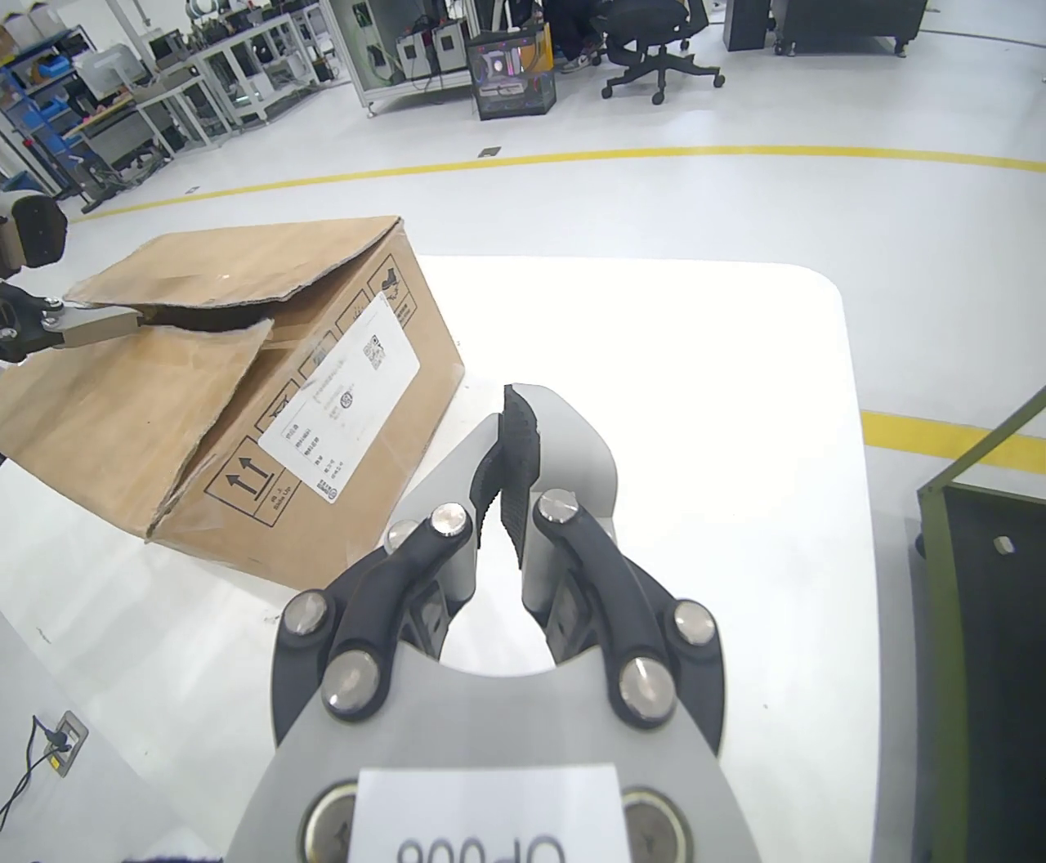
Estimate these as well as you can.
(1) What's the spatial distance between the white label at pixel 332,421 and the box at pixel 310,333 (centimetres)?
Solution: about 5.5 cm
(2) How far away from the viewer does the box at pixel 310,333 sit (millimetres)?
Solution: about 219 mm
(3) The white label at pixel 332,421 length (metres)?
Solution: about 0.123 m
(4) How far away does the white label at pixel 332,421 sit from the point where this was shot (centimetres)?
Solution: about 24.5 cm
